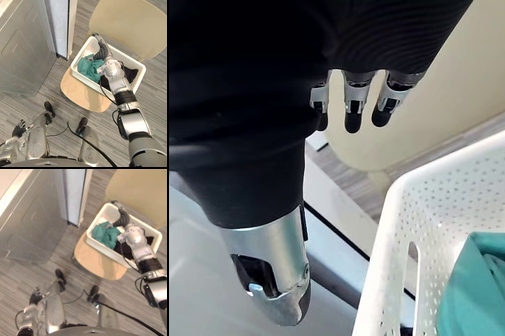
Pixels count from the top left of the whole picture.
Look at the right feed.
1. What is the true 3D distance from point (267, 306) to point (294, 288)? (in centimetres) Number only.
1.3
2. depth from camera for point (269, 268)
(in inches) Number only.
2.6
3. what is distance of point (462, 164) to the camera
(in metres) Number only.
0.217
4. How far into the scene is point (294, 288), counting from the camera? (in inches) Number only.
2.9
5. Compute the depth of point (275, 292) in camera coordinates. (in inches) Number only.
2.8
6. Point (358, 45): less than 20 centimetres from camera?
Yes.
